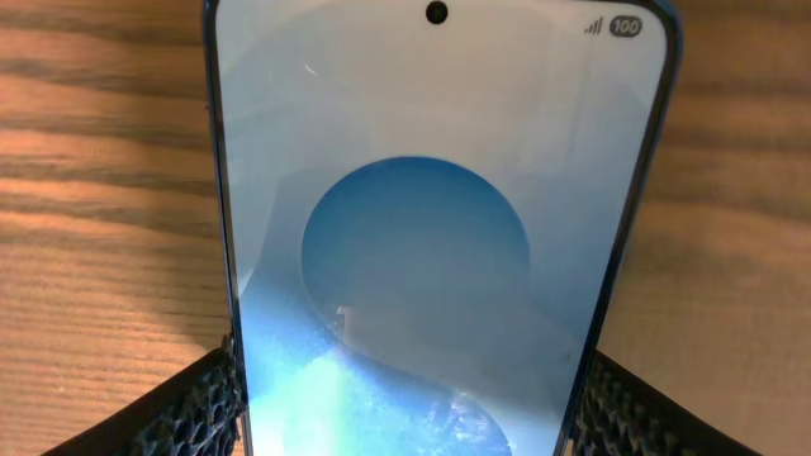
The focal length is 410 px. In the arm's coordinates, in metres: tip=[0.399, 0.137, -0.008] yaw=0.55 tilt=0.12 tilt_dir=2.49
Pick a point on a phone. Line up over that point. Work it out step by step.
Phone: pixel (437, 127)
Spot straight below the gripper: (404, 373)
Offset right in the image ≈ 0.006 m
Offset up in the image ≈ 0.056 m
Image right, in the arm's axes = (cos(yaw), sin(yaw)) = (cos(0.55), sin(0.55)) = (0.853, 0.523)
Image up, in the arm's axes = (-sin(yaw), cos(yaw)) = (-0.523, 0.853)
Move = offset right × image right + offset up × image up = 0.006 × (0.853, 0.523) + 0.056 × (-0.523, 0.853) = (-0.024, 0.051) m
Goal = tip + move = (0.399, 0.137) + (-0.024, 0.051) = (0.375, 0.188) m
Distance to move = √((-0.024)² + 0.051²) = 0.056 m
Lined up to begin with (within 0.02 m)? 0.056 ≥ 0.02, so no
